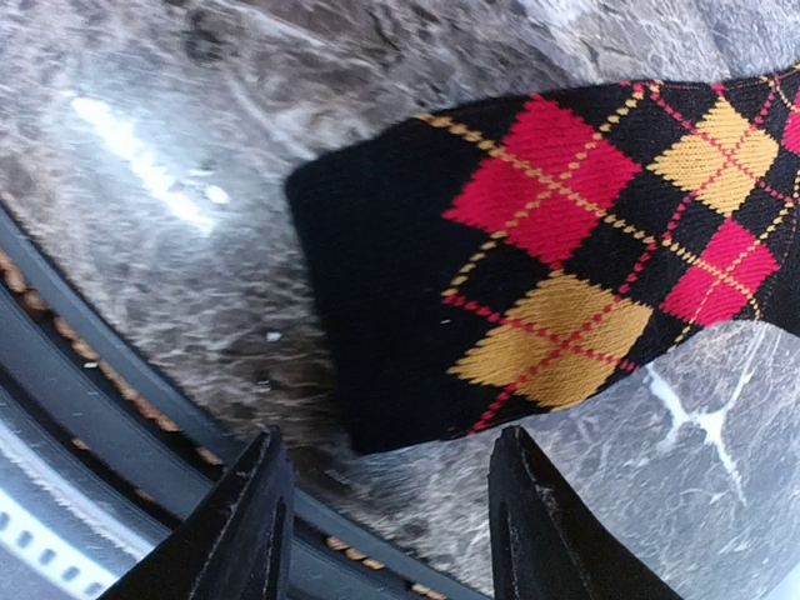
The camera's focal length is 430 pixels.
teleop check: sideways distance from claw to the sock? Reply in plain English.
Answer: The lateral offset of the sock from the gripper fingertips is 26 mm right.
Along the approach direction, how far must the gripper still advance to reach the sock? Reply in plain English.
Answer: Looking down the gripper's axis, the fingertips are behind the sock by 31 mm.
